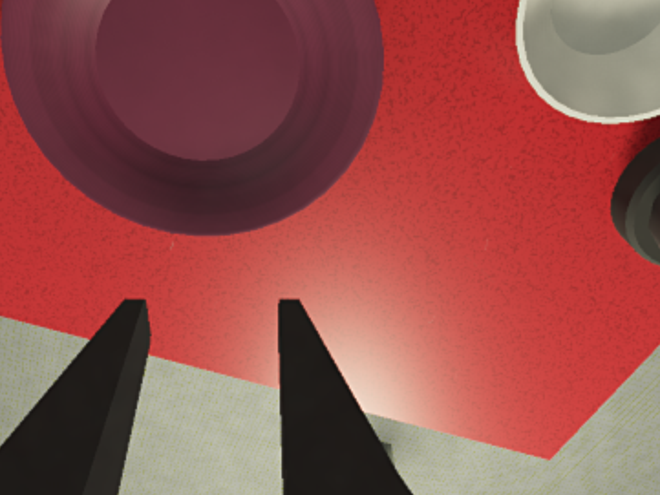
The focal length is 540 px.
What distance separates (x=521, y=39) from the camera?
0.830ft

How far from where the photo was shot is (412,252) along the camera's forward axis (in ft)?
1.178

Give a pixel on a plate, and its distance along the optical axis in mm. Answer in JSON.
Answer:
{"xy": [192, 46], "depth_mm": 268}

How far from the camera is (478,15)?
0.905 ft

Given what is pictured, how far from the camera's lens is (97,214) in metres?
0.327
